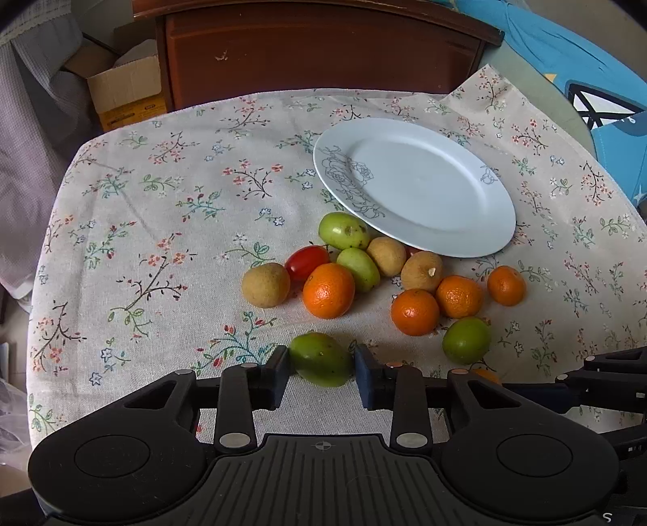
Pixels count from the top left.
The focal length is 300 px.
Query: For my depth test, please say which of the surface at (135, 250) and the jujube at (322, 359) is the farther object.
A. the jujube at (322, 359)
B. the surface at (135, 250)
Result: B
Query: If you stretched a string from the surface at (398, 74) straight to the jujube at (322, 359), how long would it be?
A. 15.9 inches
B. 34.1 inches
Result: A
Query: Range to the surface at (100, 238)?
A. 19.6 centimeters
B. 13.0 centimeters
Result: A
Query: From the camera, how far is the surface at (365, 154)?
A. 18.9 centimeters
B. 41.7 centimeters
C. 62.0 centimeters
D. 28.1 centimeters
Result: D
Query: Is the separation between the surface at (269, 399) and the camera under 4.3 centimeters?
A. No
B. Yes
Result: A
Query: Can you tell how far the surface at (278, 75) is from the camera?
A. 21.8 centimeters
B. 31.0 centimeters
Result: B
